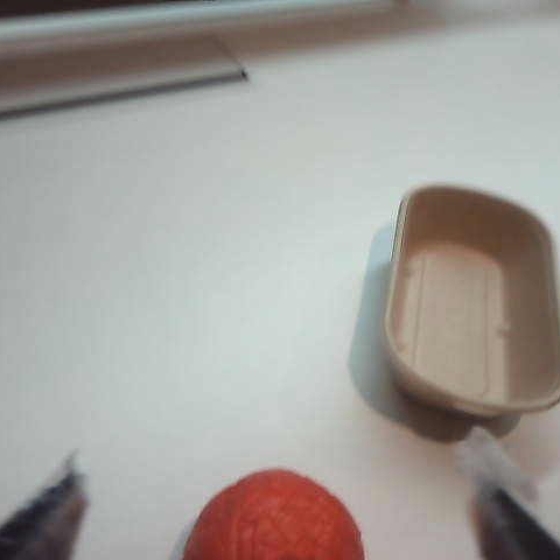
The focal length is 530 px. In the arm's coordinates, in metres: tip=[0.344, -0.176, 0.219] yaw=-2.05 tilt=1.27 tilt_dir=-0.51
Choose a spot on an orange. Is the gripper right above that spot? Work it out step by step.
Orange: pixel (274, 516)
Going straight down, the gripper lands: below the image
Error right in the image: about 0.003 m
Error up in the image: about 0.039 m
Image right, in the arm's axes = (cos(yaw), sin(yaw)) = (cos(-2.05), sin(-2.05)) = (-0.461, -0.887)
Image up, in the arm's axes = (-sin(yaw), cos(yaw)) = (0.887, -0.461)
Move = error right * image right + error up * image up = 0.003 * (-0.461, -0.887) + 0.039 * (0.887, -0.461) = (0.033, -0.021) m
Target = tip + move = (0.344, -0.176) + (0.033, -0.021) = (0.377, -0.197) m
Length of the move = sqrt(0.033^2 + (-0.021)^2) = 0.039 m
Lined up (within 0.02 m)? 0.039 >= 0.02, so no
